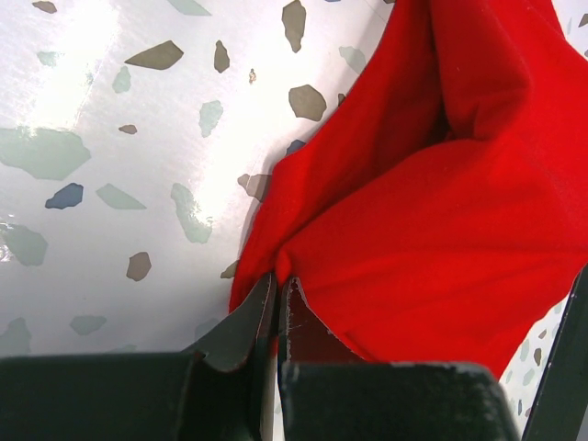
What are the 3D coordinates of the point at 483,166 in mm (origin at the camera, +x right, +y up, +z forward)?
(82, 25, 158)

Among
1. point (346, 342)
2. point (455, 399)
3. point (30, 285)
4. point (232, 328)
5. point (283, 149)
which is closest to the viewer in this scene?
point (455, 399)

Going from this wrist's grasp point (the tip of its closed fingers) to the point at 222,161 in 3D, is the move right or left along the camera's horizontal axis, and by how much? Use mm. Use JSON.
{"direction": "left", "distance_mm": 21}

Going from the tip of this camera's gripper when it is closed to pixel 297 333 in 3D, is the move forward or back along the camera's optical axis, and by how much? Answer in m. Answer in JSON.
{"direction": "back", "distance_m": 0.063}

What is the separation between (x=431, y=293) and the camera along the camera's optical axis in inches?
7.00

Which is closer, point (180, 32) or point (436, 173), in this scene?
point (180, 32)

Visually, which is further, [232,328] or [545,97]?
[545,97]

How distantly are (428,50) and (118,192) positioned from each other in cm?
15.5

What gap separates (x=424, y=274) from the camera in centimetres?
17.2

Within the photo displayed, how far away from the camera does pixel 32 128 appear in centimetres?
10.4

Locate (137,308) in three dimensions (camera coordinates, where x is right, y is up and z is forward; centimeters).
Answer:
(-5.8, -3.0, 12.7)

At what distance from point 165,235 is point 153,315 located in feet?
0.10

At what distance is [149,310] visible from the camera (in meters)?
0.13

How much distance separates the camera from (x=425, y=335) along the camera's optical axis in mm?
196

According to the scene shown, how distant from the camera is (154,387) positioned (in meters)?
0.03

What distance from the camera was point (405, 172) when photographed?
0.506 feet

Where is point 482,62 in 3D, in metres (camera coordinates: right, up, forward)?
(0.081, 0.072, 0.158)

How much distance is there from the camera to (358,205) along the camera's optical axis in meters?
0.15

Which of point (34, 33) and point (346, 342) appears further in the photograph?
point (346, 342)

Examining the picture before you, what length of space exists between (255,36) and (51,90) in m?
0.07

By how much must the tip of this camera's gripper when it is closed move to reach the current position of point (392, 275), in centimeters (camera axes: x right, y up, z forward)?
(5.1, 0.0, 1.8)

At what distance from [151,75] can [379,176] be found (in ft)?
0.35

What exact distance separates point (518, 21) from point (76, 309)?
0.812 ft

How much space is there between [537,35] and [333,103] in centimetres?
13.3

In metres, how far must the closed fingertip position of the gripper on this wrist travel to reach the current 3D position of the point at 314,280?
0.01

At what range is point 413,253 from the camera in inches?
6.55

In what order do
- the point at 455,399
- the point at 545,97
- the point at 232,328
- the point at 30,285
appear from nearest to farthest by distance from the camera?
the point at 455,399
the point at 232,328
the point at 30,285
the point at 545,97
